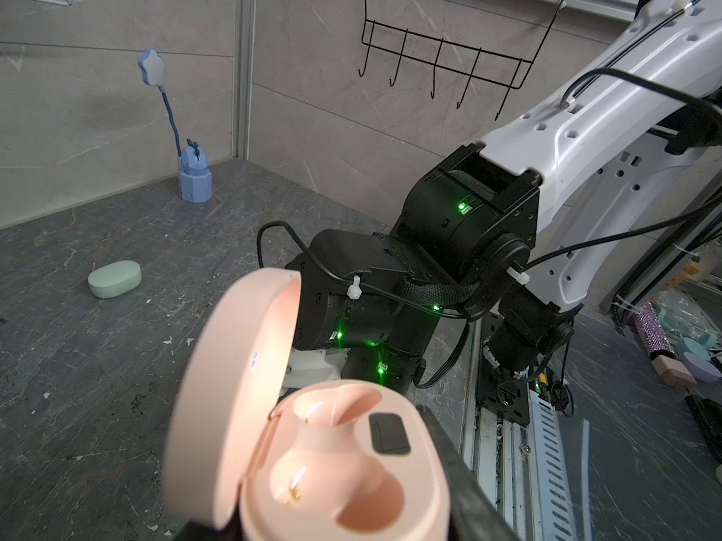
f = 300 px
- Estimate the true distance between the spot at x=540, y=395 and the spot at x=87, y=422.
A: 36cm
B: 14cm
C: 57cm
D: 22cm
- C
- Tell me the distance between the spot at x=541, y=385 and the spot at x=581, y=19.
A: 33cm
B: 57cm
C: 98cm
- B
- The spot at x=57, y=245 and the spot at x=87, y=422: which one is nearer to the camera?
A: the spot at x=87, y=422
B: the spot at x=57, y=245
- A
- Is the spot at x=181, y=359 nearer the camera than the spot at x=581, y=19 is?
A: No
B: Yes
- B
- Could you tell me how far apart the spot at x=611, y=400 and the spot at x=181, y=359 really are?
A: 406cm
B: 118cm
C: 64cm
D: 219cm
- C
